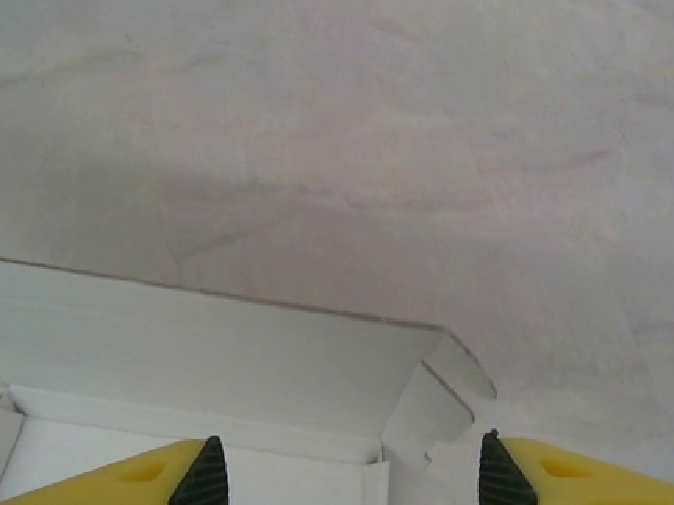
Q: pixel <14, 386> or pixel <543, 229> nearer to camera
A: Pixel <14, 386>.
Q: How far back from the lens is pixel <271, 213>? Answer in cm.
A: 38.8cm.
Q: Between pixel <141, 22> and pixel <243, 128>, what's the distance? Answer in cm.
A: 12.3cm.
Q: Check whether pixel <383, 465> lies at a greater depth than pixel <509, 121>. Return a boolean.
A: False
Q: Quick one: depth of pixel <243, 128>? Answer in cm.
A: 41.3cm.
Q: At what distance from the camera does pixel <141, 22> appear? Answer in cm.
A: 44.9cm.
Q: Measure how far pixel <509, 121> and pixel <271, 213> are from each other. Answer in cm.
A: 17.8cm.
